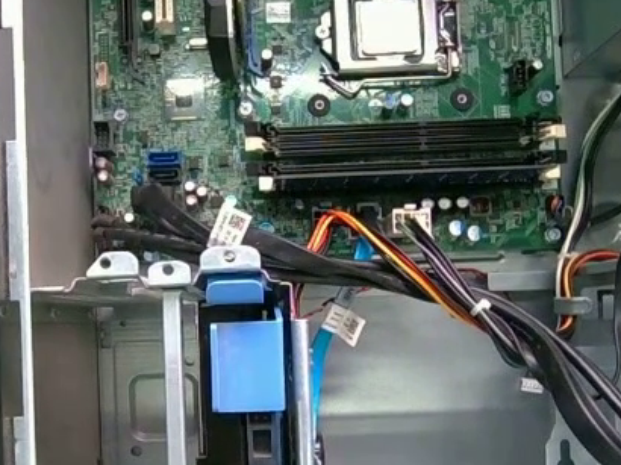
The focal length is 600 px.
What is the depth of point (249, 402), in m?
0.17
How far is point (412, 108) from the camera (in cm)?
31.4
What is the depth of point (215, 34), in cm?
25.1
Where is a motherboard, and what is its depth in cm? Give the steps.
Position in the image: (293, 79)
Opposite edges: (93, 96), (558, 96)
Span in the image = 558 − 93 = 465 px
Real span ≈ 24.5 cm
Distance from the camera = focal length × real span ÷ span in the image = 600 × 24.5 ÷ 465 = 31.6 cm
